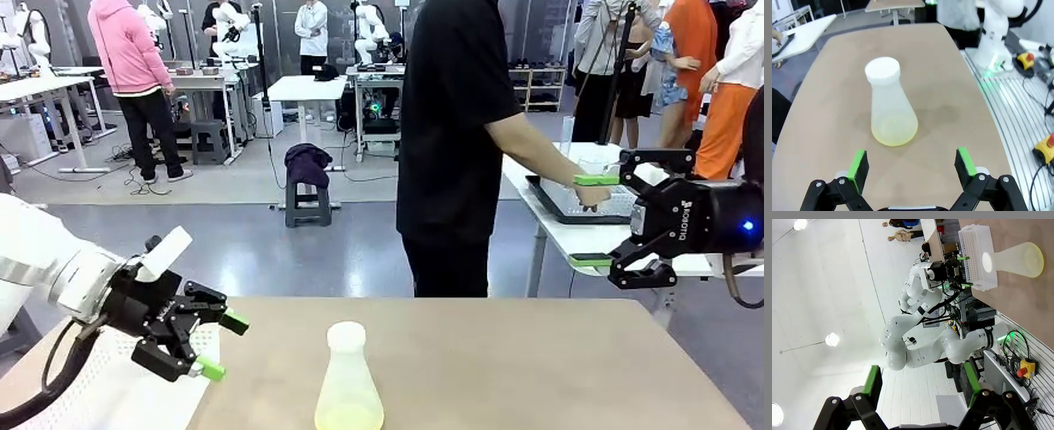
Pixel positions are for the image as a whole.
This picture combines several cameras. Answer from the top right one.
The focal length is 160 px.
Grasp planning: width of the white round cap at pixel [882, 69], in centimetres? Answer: 5.0 cm.
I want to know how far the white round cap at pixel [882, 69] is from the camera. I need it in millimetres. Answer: 222 mm.
